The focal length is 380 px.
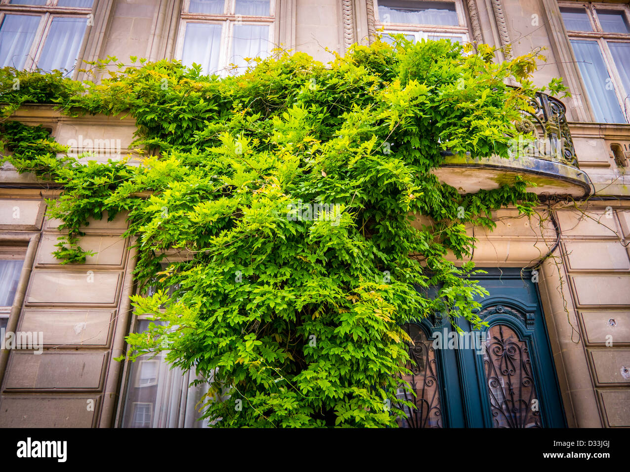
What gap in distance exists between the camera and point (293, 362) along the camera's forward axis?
3917 millimetres

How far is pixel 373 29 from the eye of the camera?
7.00 metres

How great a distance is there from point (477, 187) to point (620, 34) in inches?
213

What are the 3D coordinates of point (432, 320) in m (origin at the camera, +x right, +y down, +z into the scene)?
(1.65, 1.19, 5.42)

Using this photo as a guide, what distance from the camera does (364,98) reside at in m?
4.82

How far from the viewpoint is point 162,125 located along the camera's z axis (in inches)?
205

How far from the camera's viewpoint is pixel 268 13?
7.34m

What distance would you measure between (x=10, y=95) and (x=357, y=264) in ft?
17.8

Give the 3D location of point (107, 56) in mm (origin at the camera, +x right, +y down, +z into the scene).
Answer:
(-2941, -2551, 5456)

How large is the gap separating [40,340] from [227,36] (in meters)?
5.75

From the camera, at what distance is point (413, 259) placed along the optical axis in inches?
196

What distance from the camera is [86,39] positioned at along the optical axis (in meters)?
6.44

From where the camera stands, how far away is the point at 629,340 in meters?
5.24

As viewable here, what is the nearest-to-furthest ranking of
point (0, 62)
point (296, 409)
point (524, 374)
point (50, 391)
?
point (296, 409) < point (50, 391) < point (524, 374) < point (0, 62)

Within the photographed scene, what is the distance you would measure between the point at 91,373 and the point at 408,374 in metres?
3.91

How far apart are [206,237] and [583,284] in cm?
523

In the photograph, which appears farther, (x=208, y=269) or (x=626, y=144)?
(x=626, y=144)

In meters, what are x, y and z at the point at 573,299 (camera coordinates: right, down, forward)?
(3.65, 0.90, 5.45)

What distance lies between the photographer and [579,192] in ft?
18.7

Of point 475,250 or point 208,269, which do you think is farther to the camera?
point 475,250

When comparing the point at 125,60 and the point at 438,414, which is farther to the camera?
the point at 125,60

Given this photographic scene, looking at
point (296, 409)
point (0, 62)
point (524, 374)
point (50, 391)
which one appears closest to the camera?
point (296, 409)

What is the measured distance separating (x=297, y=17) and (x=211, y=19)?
1646 mm
